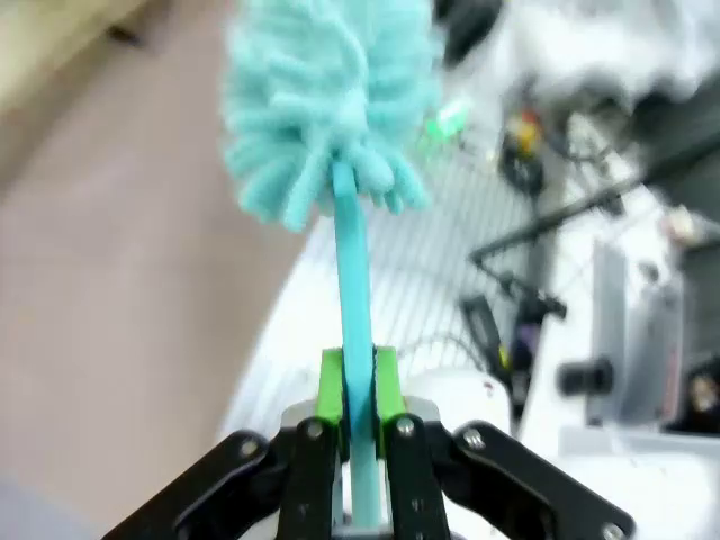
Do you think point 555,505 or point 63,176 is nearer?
point 555,505

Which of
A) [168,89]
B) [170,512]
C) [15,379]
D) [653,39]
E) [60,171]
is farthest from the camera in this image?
[653,39]

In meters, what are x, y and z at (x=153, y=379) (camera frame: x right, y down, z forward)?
(-0.247, 0.122, 0.429)

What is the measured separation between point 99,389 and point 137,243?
0.610 ft

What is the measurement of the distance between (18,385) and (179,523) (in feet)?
1.540

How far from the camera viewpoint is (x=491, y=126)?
882 mm

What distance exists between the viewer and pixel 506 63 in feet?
2.358

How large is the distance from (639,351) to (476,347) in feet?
1.446

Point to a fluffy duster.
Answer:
(325, 100)

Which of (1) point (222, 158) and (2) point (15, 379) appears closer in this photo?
(2) point (15, 379)

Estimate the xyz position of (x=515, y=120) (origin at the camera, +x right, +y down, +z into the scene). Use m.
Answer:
(0.393, -0.399, 0.945)

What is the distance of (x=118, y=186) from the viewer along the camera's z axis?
0.459 m

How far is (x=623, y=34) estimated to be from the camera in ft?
2.002

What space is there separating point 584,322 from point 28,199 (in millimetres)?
1047

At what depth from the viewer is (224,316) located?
0.485m

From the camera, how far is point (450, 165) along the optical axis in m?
0.896

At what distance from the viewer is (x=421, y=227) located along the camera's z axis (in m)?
0.821

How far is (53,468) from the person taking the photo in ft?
1.134
